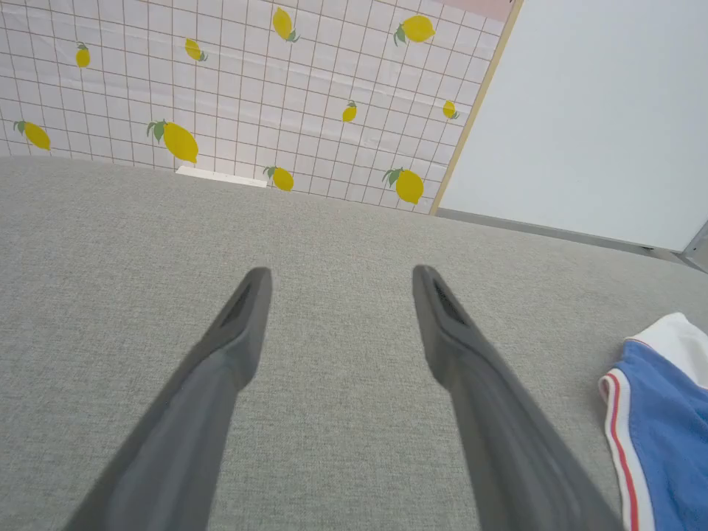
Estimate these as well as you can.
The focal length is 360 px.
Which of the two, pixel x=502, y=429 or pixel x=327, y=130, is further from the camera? pixel x=327, y=130
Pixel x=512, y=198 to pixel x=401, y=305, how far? ~97.4 centimeters
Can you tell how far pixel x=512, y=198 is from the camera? ~111.2 centimeters
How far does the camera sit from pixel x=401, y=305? ~27.4 centimeters
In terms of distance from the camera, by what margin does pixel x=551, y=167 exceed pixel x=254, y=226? ~74.7 centimeters
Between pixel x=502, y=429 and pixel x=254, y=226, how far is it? ~28.2 centimeters
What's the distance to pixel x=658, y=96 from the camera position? ~97.1 centimeters
